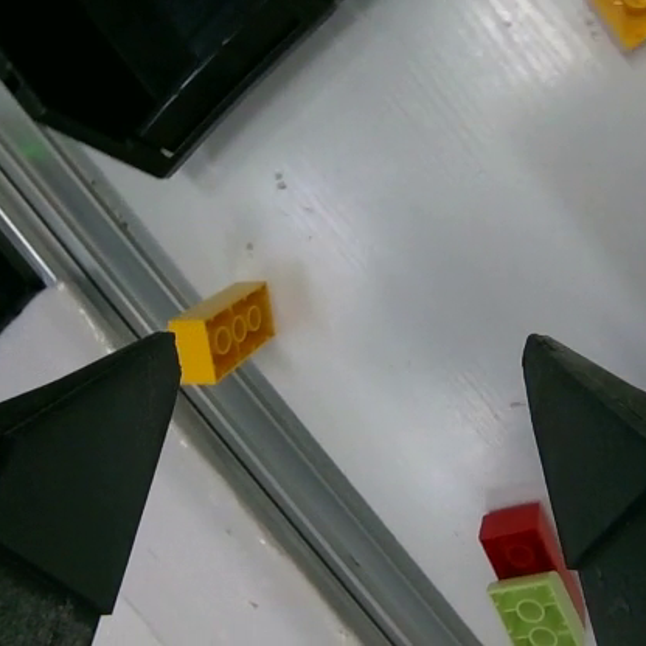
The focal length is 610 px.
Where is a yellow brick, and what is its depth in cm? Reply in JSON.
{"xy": [222, 333], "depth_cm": 28.9}
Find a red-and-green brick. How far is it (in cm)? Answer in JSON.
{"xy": [530, 586], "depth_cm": 28.3}
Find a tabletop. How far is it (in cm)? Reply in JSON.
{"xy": [454, 213], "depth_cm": 29.1}
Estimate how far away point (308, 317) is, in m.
0.328
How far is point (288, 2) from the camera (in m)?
0.245
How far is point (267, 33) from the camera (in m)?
0.257
